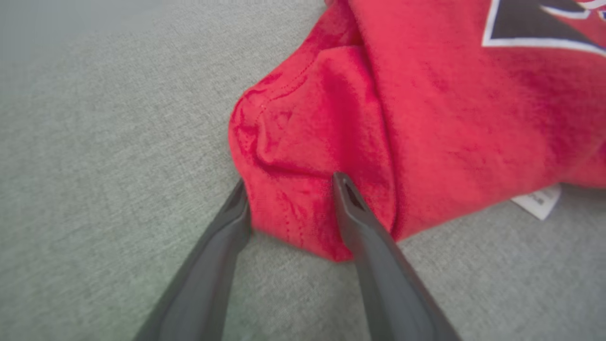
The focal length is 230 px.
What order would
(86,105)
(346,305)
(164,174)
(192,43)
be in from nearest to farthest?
(346,305)
(164,174)
(86,105)
(192,43)

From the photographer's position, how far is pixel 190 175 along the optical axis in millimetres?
102

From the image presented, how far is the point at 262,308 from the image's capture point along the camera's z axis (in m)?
0.080

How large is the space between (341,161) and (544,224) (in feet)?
0.319

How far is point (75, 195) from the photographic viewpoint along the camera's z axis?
0.315ft

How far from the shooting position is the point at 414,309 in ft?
0.177

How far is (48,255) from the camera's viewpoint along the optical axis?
0.084 metres

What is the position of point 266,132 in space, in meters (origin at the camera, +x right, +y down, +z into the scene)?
(-0.016, -0.014, 0.106)

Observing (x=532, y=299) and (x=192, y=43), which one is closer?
(x=532, y=299)

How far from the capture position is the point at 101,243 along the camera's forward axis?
8.7 centimetres

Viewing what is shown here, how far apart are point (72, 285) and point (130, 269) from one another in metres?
0.021

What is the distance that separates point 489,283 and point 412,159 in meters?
0.058

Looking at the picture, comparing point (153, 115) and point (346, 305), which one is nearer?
point (346, 305)

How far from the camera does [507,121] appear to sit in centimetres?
8.6

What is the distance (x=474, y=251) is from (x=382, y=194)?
0.150 feet

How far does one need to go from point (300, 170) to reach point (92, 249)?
3.40 inches

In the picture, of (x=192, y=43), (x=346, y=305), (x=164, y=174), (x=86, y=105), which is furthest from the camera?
(x=192, y=43)

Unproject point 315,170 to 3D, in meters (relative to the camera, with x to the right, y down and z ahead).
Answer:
(0.005, 0.003, 0.100)

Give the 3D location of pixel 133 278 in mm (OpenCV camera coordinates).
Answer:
(-61, 42, 82)

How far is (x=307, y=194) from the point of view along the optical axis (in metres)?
0.098

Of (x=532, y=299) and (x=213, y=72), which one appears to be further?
(x=213, y=72)

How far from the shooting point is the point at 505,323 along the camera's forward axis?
8.2 cm
